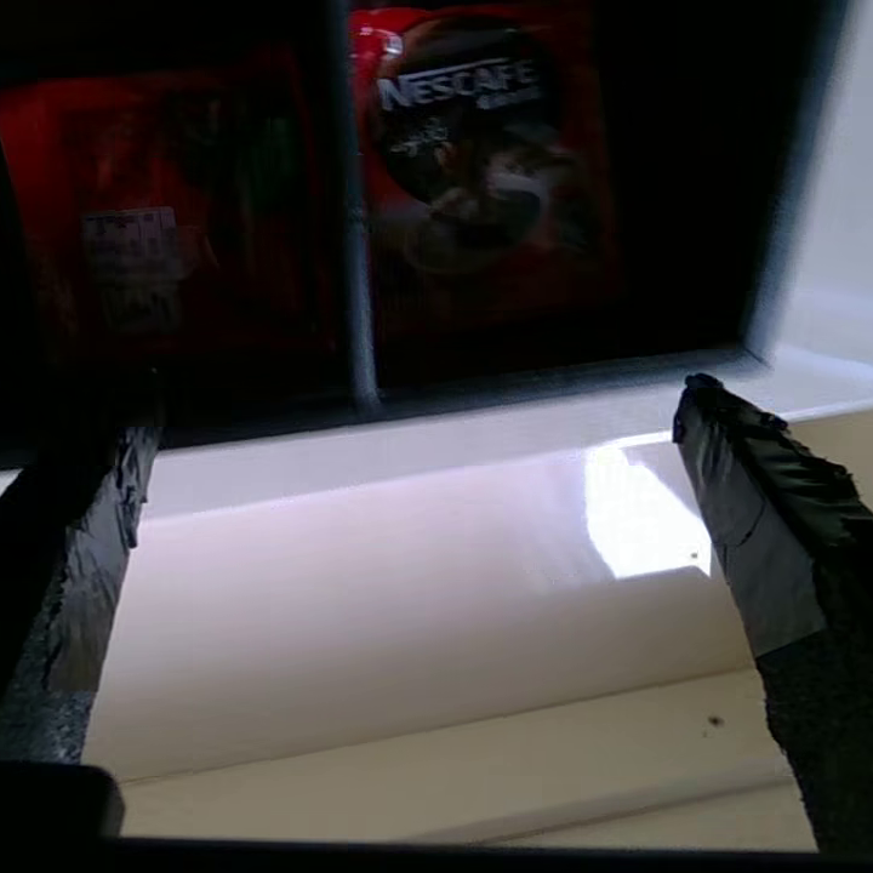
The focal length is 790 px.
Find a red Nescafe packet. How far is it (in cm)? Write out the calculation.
Location: (161, 177)
Edges: (144, 74), (184, 356)
Apparent span = √((184 − 144)² + (356 − 74)²) = 285 px
Physical span ≈ 6.0 cm
Distance = focal length × physical span / apparent span = 790 × 6.0 / 285 = 16.6 cm
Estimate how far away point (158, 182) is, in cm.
16.8
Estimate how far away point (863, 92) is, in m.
0.179
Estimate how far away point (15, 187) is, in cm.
16.6
